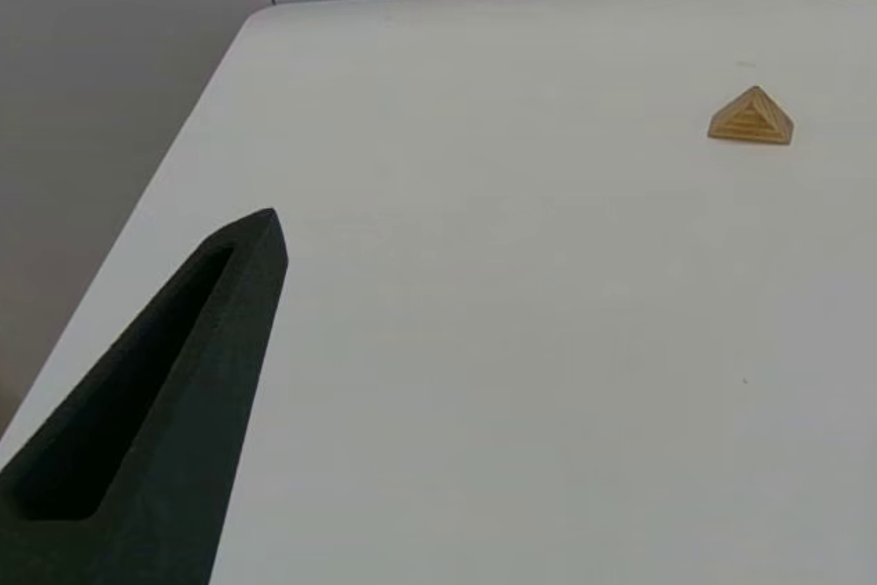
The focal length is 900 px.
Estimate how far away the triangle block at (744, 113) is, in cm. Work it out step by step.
True size ≈ 4.1 cm
Edge pixels: (718, 111), (788, 117)
Size in the image = √((788 − 718)² + (117 − 111)²) = 70 px
Depth = focal length × true size / size in the image = 900 × 4.1 / 70 = 52.7 cm
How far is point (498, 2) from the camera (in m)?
0.70
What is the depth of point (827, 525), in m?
0.33
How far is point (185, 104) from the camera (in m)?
0.79
